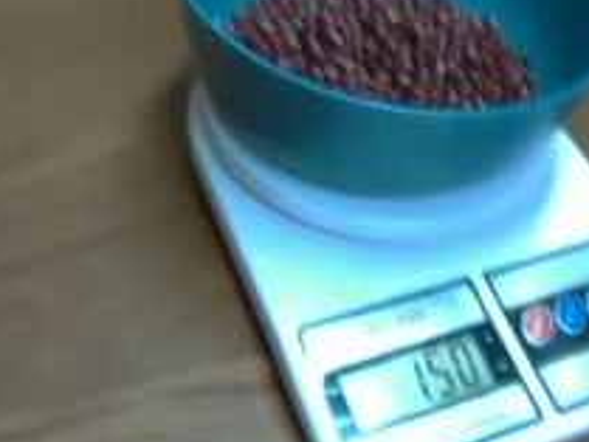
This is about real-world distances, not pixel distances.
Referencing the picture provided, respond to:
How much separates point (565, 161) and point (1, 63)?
250mm

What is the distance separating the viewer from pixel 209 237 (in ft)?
1.18

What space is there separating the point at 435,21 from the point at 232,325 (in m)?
0.15

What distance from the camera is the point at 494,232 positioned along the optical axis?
34.3cm

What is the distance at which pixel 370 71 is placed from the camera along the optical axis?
0.35 meters

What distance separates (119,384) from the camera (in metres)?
0.32

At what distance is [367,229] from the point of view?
1.070 ft

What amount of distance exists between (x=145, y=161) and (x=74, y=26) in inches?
3.70

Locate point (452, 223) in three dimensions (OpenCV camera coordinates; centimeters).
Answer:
(5.7, 0.1, 32.9)

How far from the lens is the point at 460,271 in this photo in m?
0.33

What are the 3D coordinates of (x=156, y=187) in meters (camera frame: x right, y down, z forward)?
(-0.055, -0.014, 0.374)

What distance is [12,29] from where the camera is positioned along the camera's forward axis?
0.43 meters

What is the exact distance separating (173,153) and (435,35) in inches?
4.70

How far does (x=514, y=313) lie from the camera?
1.068 feet

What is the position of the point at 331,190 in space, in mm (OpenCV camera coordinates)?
(13, -11, 321)

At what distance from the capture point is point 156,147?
38.8 cm
